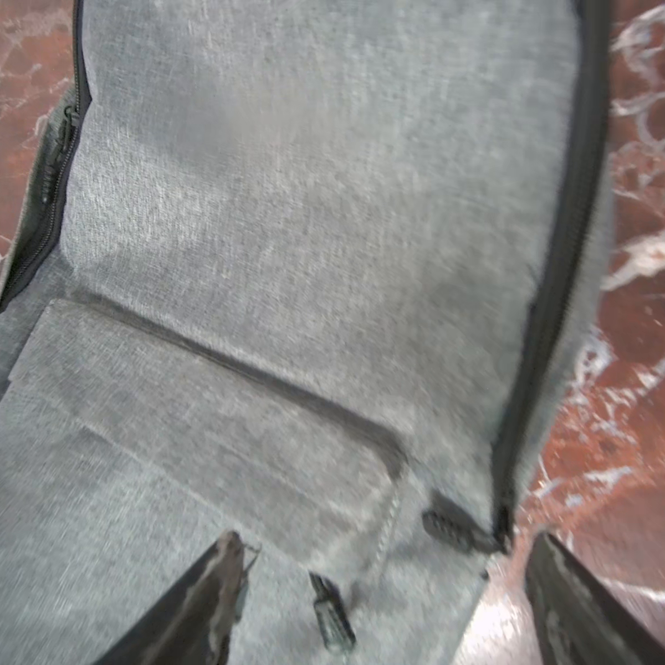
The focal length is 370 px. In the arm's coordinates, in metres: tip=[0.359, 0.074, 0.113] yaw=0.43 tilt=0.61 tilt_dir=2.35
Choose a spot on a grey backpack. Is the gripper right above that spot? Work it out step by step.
Grey backpack: pixel (271, 342)
Spot straight below the gripper: (432, 458)
Offset right in the image: about -0.065 m
Offset up in the image: about 0.054 m
Image right, in the arm's axes = (cos(yaw), sin(yaw)) = (cos(0.43), sin(0.43)) = (0.909, 0.417)
Image up, in the arm's axes = (-sin(yaw), cos(yaw)) = (-0.417, 0.909)
Move = offset right * image right + offset up * image up = -0.065 * (0.909, 0.417) + 0.054 * (-0.417, 0.909) = (-0.082, 0.022) m
New position = tip + move = (0.359, 0.074) + (-0.082, 0.022) = (0.277, 0.096) m
Distance to move = sqrt((-0.082)^2 + 0.022^2) = 0.085 m
Lined up (within 0.02 m)? 0.085 >= 0.02, so no
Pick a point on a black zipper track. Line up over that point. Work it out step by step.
Black zipper track: pixel (27, 259)
Spot straight below the gripper: (432, 458)
Offset right in the image: about -0.224 m
Offset up in the image: about 0.100 m
Image right, in the arm's axes = (cos(yaw), sin(yaw)) = (cos(0.43), sin(0.43)) = (0.909, 0.417)
Image up, in the arm's axes = (-sin(yaw), cos(yaw)) = (-0.417, 0.909)
Move = offset right * image right + offset up * image up = -0.224 * (0.909, 0.417) + 0.100 * (-0.417, 0.909) = (-0.245, -0.003) m
New position = tip + move = (0.359, 0.074) + (-0.245, -0.003) = (0.114, 0.071) m
Distance to move = sqrt((-0.245)^2 + (-0.003)^2) = 0.245 m
Lined up already (within 0.02 m)? 0.245 >= 0.02, so no
